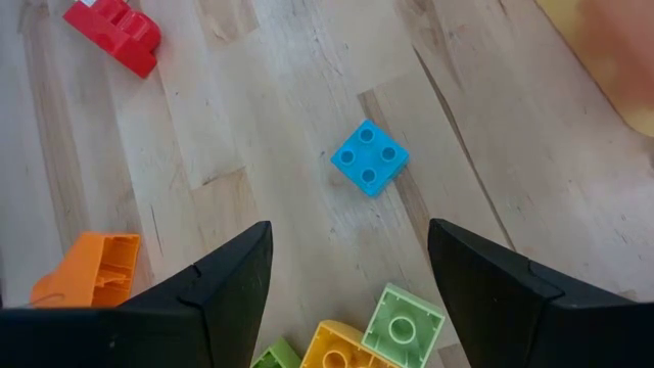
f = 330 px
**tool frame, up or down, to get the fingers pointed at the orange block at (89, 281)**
For pointing at the orange block at (89, 281), the required vertical shift in the tool frame is down.

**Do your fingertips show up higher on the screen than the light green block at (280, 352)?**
Yes.

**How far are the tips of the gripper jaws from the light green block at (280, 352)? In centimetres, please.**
Around 11.3 centimetres to the light green block at (280, 352).

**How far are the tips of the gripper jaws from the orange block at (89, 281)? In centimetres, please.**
Around 19.3 centimetres to the orange block at (89, 281).

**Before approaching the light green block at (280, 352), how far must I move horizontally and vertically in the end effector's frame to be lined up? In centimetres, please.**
To center the light green block at (280, 352) on the tool axis, the gripper moves 3.6 centimetres to the left and 9.8 centimetres down.

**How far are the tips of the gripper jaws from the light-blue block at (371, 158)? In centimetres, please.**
Around 8.2 centimetres to the light-blue block at (371, 158).

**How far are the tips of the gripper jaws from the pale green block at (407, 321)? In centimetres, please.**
Around 8.4 centimetres to the pale green block at (407, 321).

